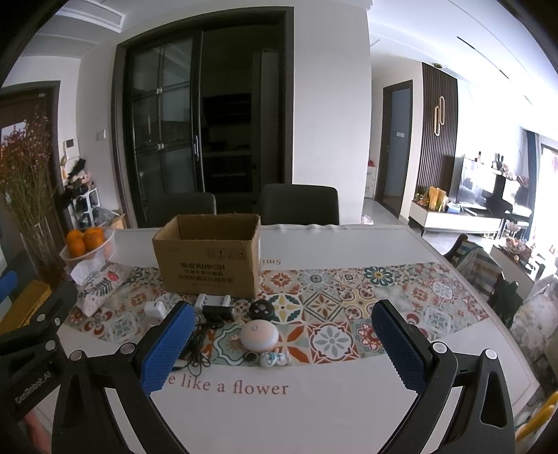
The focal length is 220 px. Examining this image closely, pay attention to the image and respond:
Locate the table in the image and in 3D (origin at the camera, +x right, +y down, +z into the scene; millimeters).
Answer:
[349, 412], at (104, 266, 242)

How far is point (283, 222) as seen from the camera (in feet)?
3.30

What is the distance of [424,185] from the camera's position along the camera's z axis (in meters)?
2.35

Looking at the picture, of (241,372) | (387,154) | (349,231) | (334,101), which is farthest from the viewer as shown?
(387,154)

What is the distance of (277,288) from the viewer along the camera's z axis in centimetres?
51.8

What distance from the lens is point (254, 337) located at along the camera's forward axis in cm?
35.0

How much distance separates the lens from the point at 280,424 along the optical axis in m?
0.23

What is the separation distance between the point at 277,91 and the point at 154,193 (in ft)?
4.58

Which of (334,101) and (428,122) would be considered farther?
(428,122)

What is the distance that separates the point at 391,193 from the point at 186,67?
3.66 m

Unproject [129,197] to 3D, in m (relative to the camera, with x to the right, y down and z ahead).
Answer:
(-1.424, -0.403, 1.615)

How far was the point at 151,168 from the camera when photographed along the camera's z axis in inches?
61.86

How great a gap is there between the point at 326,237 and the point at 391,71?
3.31 metres

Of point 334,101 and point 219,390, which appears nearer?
point 219,390

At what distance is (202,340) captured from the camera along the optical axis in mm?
360

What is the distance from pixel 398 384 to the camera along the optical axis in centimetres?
27.1

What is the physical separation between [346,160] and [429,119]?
1.68 meters

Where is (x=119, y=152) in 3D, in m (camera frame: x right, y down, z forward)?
(-1.428, -0.771, 1.362)

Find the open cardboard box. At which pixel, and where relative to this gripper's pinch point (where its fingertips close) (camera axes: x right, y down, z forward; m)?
(209,269), offset (-0.154, 0.024, 0.305)

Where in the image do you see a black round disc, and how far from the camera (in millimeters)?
(262, 309), 417 millimeters

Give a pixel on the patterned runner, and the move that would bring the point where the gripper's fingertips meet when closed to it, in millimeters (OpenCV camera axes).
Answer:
[331, 314], offset (106, 124, 309)
